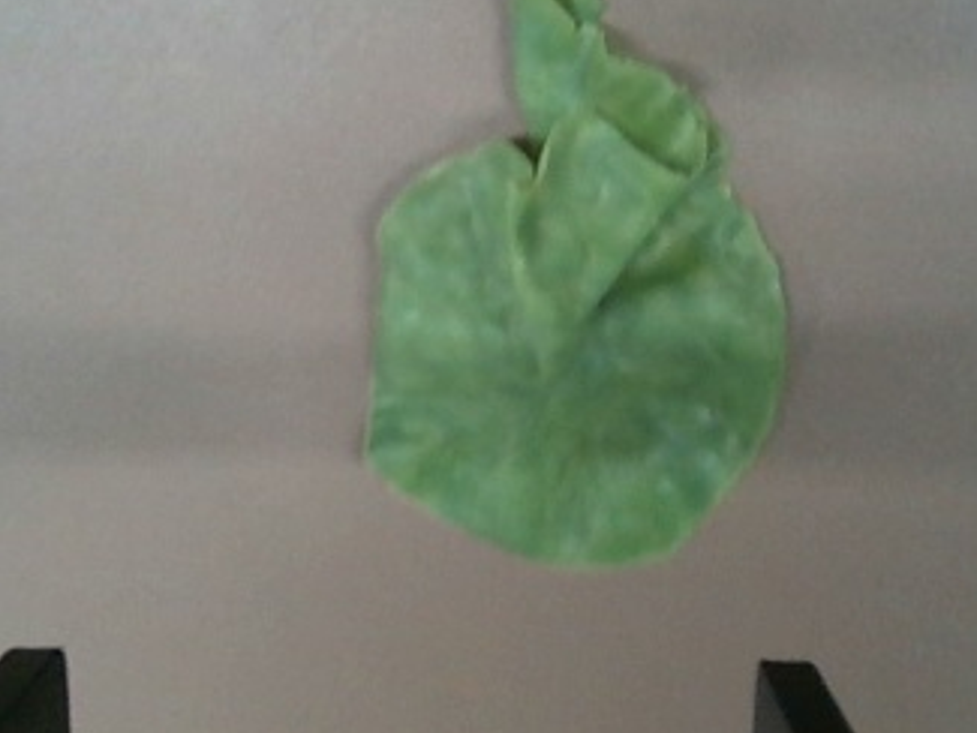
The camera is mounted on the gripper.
**So how far away from us is the green lettuce leaf at (581, 301) in this picture in centimetres? Leave out the unit.**
27.2

**With the gripper opened to 6 cm, will the green lettuce leaf at (581, 301) fit between the fingers? (Y/N)**
N.

